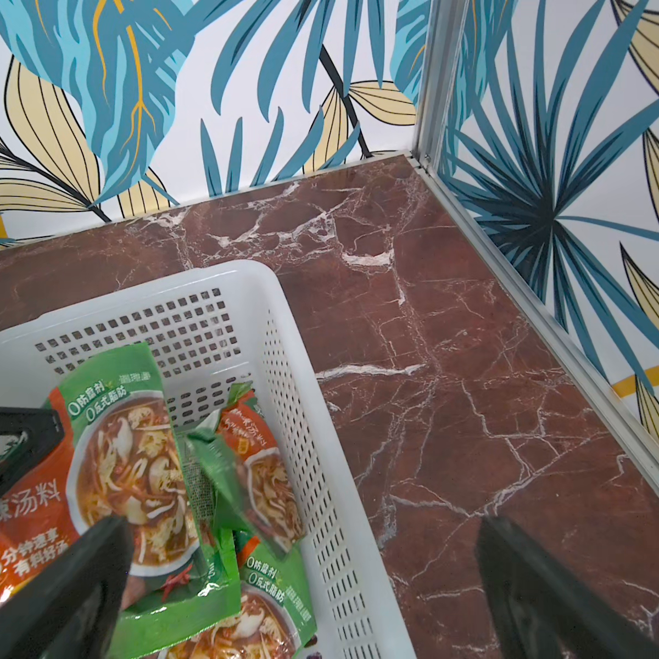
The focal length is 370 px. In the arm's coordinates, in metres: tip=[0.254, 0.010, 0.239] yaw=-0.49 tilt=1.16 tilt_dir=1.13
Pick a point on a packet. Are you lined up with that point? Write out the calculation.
Packet: at (117, 468)
Spot straight below the gripper: (334, 606)
Offset right in the picture ≈ -0.103 m
Offset up in the picture ≈ 0.045 m
Picture right, in the arm's axes = (cos(yaw), sin(yaw)) = (cos(-0.49), sin(-0.49)) = (0.882, -0.471)
Picture up, in the arm's axes = (-sin(yaw), cos(yaw)) = (0.471, 0.882)
Move = offset right × picture right + offset up × picture up = -0.103 × (0.882, -0.471) + 0.045 × (0.471, 0.882) = (-0.070, 0.088) m
New position = tip + move = (0.254, 0.010) + (-0.070, 0.088) = (0.184, 0.098) m
Length of the move = √((-0.070)² + 0.088²) = 0.112 m
Lined up (within 0.02 m)? 0.112 ≥ 0.02, so no
